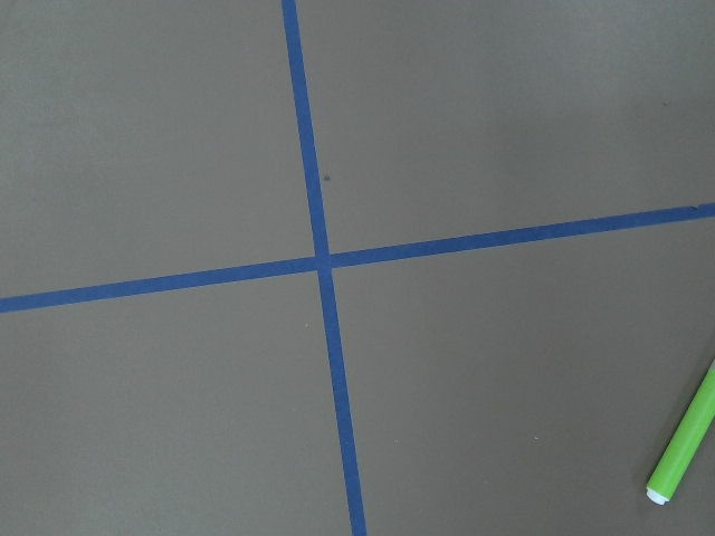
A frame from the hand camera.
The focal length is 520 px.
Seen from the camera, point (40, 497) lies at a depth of 359 millimetres.
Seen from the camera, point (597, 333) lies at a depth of 366 millimetres.
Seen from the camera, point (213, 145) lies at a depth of 371 millimetres.
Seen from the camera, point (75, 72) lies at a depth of 373 millimetres.
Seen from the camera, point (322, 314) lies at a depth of 366 millimetres.
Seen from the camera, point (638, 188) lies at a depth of 370 millimetres.
